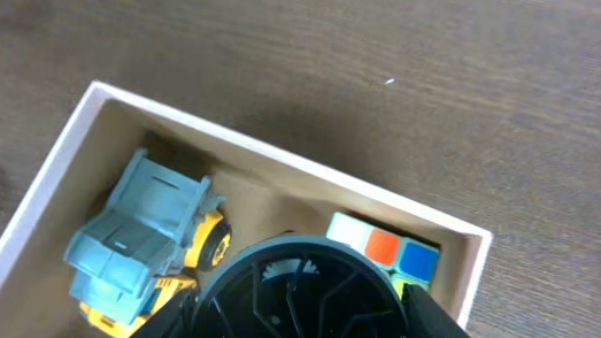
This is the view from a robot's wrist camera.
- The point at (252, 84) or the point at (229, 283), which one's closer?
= point at (229, 283)
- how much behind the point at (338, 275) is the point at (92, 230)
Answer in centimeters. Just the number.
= 9.0
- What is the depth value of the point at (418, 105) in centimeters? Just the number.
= 27.5
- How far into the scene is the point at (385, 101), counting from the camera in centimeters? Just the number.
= 27.7
